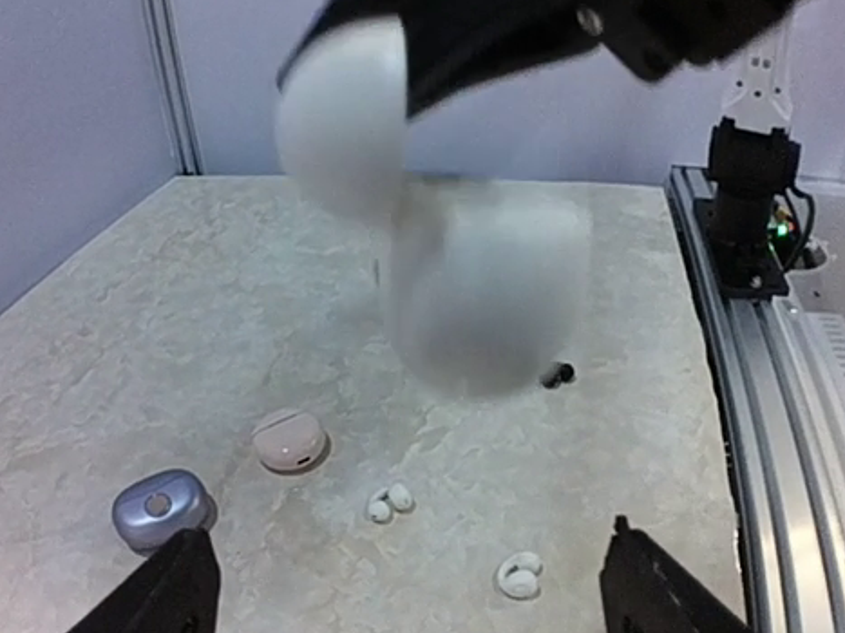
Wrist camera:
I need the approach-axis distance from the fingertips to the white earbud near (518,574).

13.4 cm

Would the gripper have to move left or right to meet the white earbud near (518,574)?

Right

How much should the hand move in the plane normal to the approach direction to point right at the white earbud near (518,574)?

5.9 cm to the right; 19.6 cm down

